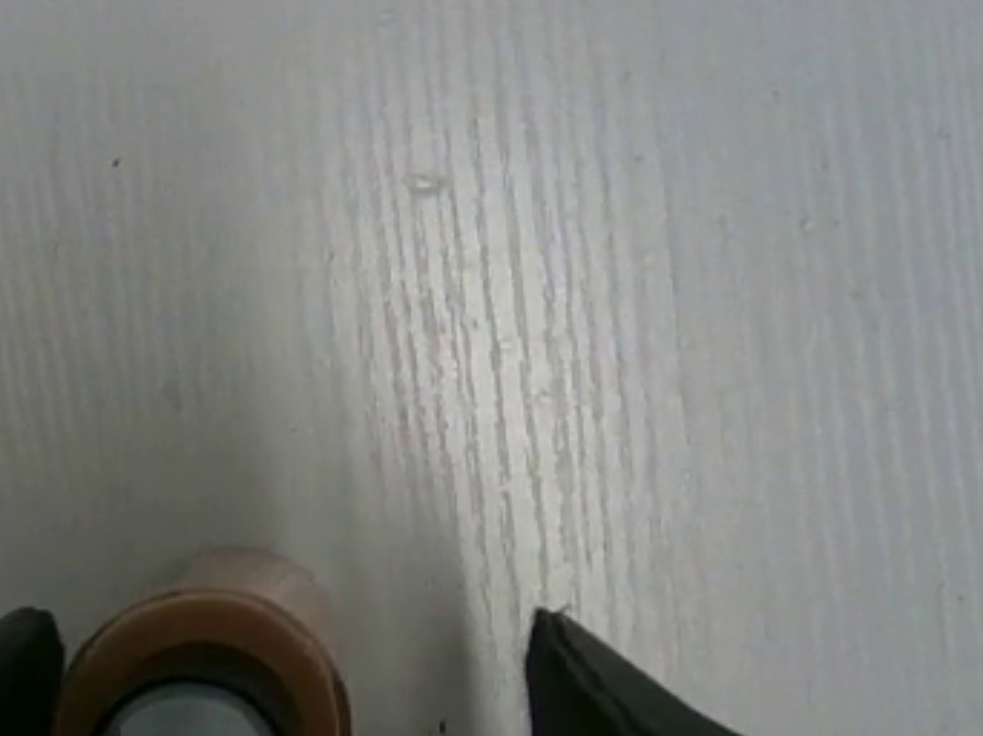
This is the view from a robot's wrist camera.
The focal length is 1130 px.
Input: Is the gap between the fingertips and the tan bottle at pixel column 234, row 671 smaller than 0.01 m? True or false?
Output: False
